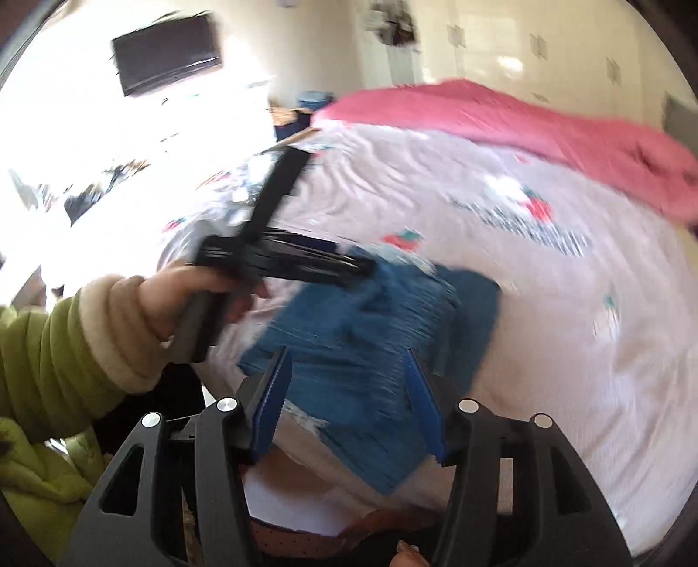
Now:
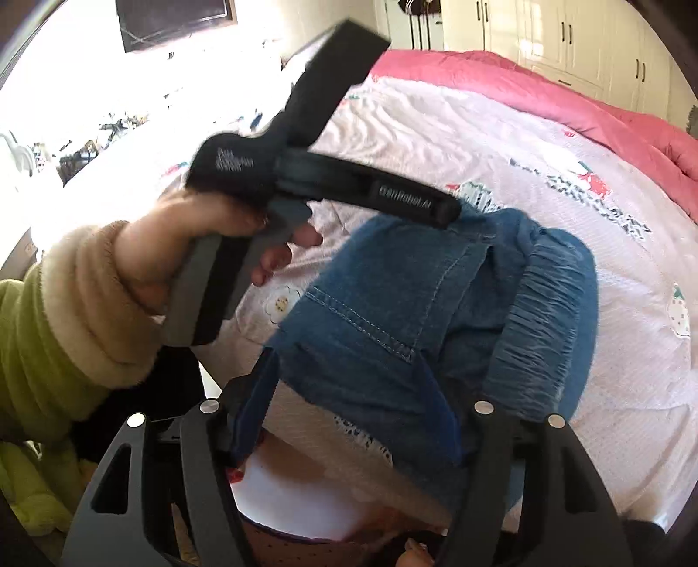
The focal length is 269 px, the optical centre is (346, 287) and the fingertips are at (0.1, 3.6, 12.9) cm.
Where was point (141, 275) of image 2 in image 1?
[158, 315]
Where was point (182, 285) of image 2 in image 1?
[184, 323]
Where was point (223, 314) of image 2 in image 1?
[209, 342]
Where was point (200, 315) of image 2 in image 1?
[197, 343]
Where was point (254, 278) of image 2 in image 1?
[229, 317]
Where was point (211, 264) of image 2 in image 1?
[204, 310]
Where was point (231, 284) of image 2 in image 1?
[213, 322]
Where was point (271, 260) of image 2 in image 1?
[240, 306]
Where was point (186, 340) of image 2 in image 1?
[187, 359]
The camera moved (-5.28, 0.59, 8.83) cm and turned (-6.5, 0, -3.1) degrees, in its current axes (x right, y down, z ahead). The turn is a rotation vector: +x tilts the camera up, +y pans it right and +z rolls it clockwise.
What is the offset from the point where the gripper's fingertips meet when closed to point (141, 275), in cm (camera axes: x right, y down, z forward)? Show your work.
In image 1: (158, 315)
Lens distortion: too large to triangulate
Estimated depth: about 11.2 cm
Right of the camera: about -10.9 cm
Down from the camera: about -0.6 cm
Offset = (right, down, depth) - fingertips = (-10.9, -0.6, 11.2) - (0.1, 3.6, 12.9) = (-11.0, -4.2, -1.7) cm
Between the fingers? no
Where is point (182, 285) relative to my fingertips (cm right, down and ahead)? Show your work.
In image 1: (184, 323)
Lens distortion: too large to triangulate
Estimated depth: about 12.4 cm
Right of the camera: about -8.8 cm
Down from the camera: about -0.1 cm
Offset = (right, down, depth) - fingertips = (-8.8, -0.1, 12.4) - (0.1, 3.6, 12.9) = (-8.9, -3.7, -0.5) cm
Between the fingers? no
